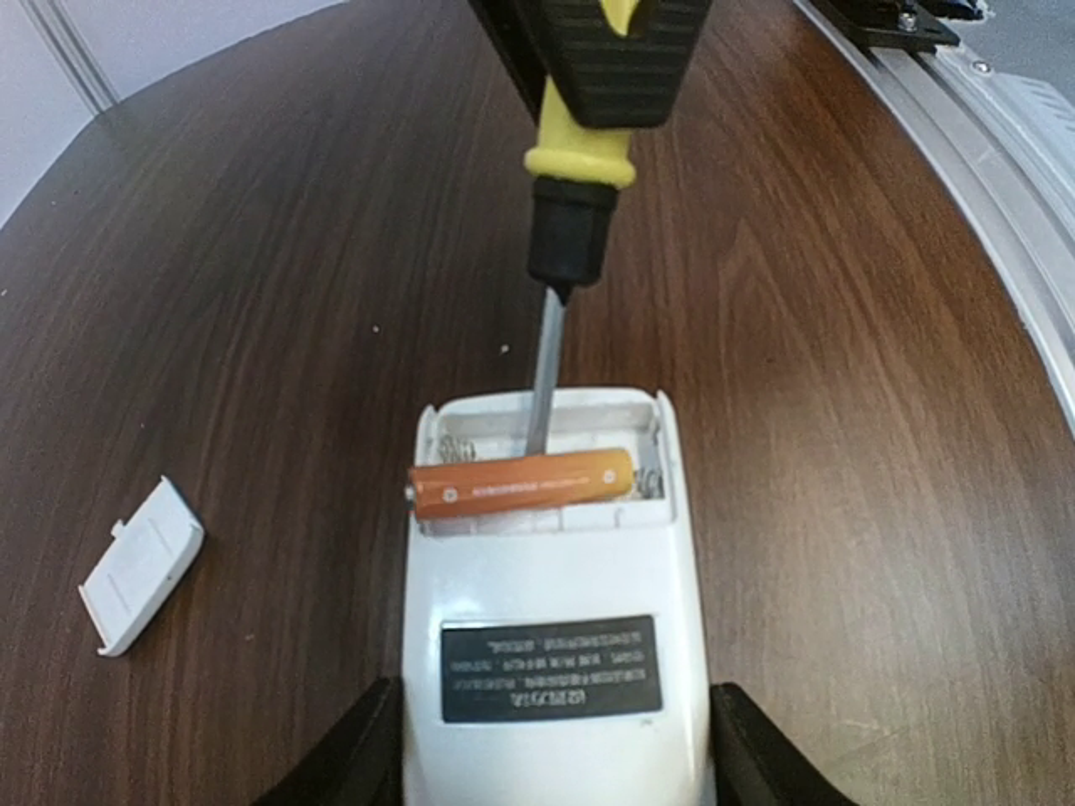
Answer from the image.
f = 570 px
What is the maximum extent of the orange battery located at (550, 479)? Answer in cm. Answer: 4.2 cm
What's the depth of the orange battery located at (550, 479) in this frame? Answer in cm. Answer: 10.3 cm
